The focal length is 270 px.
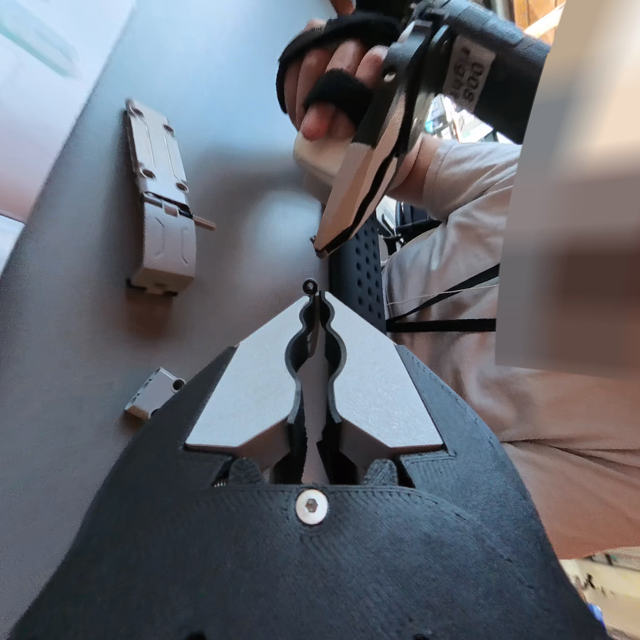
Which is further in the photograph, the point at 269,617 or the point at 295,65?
the point at 295,65

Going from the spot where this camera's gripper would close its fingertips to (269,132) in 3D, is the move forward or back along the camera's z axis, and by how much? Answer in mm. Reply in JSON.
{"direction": "forward", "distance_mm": 111}

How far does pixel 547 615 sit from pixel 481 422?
0.036 meters

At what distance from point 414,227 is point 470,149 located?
60.1cm

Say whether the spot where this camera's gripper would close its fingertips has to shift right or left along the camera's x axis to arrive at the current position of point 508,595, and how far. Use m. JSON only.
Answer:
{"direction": "right", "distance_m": 0.029}

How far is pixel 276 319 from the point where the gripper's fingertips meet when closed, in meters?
0.048

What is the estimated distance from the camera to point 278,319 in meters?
0.110

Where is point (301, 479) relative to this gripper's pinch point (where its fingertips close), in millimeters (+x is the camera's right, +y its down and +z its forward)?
(-13, 129, 40)

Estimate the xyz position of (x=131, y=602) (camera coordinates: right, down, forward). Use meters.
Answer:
(-0.028, 0.042, 0.040)

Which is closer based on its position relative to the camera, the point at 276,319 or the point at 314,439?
the point at 276,319

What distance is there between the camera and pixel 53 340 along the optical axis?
0.359 ft

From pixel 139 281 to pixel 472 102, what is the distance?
24.7cm

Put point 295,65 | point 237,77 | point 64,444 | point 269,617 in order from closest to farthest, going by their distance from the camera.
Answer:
1. point 269,617
2. point 64,444
3. point 295,65
4. point 237,77

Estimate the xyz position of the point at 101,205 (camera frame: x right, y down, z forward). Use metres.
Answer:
(-0.109, -0.057, 0.134)

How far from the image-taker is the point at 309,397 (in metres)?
0.222

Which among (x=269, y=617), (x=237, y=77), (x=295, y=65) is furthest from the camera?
(x=237, y=77)

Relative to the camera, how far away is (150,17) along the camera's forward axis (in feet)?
0.600

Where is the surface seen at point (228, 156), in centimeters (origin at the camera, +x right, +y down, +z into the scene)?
(-7.2, -12.9, 21.2)

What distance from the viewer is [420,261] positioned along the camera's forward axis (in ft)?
1.323

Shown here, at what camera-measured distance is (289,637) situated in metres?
0.037

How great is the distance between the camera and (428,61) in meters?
0.156

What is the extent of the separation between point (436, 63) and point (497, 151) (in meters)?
0.267

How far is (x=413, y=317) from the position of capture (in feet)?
1.240

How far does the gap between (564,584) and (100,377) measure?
157 mm

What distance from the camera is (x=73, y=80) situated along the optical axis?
13.3cm

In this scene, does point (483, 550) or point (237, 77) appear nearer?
point (483, 550)

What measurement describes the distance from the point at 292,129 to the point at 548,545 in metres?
0.362
